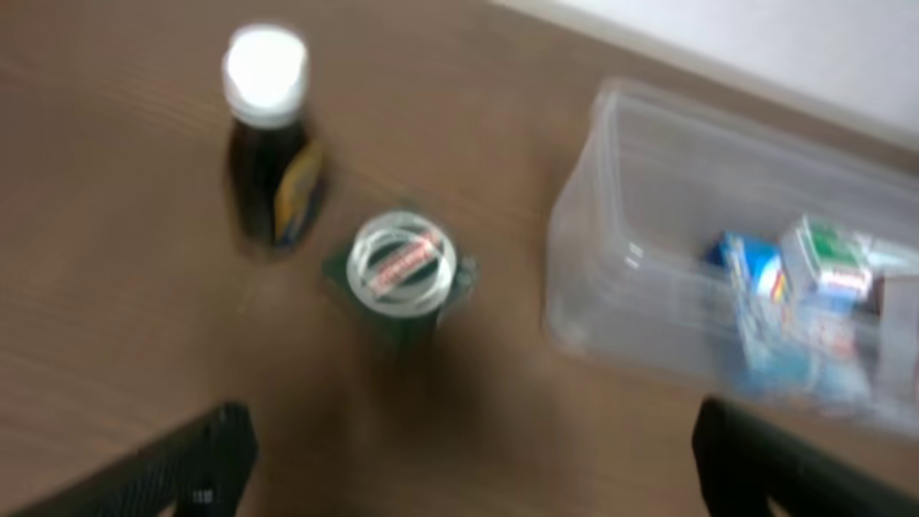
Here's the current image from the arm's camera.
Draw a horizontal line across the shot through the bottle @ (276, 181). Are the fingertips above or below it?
below

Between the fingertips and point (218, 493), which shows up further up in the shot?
the fingertips

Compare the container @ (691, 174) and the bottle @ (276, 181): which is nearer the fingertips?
the bottle

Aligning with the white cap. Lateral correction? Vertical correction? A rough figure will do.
80 mm to the left, 62 mm up

